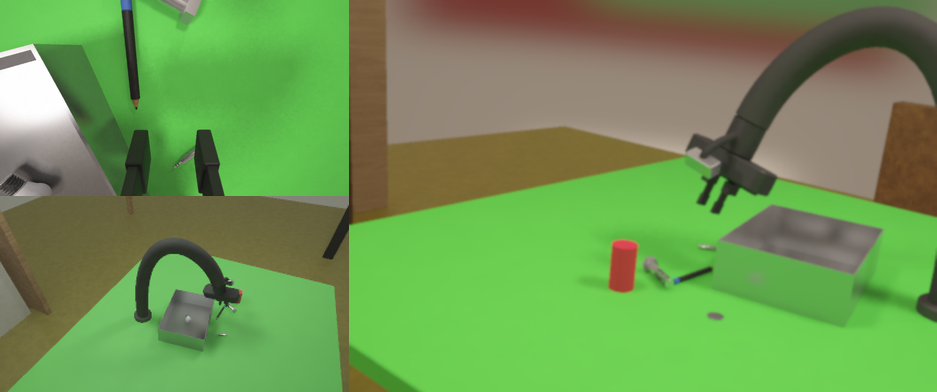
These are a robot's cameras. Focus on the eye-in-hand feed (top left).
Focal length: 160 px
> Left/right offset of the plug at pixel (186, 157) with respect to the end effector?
1.7 cm right
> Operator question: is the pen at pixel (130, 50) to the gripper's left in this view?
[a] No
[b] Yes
[b]
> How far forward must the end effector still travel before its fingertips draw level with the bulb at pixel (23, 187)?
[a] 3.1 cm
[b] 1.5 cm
[a]
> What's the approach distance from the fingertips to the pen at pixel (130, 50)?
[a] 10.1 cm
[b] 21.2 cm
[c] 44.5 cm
[a]
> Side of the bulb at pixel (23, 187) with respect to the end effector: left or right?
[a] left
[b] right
[a]
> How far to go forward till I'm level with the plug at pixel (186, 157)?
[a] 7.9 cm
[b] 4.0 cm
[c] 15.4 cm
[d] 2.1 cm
[a]
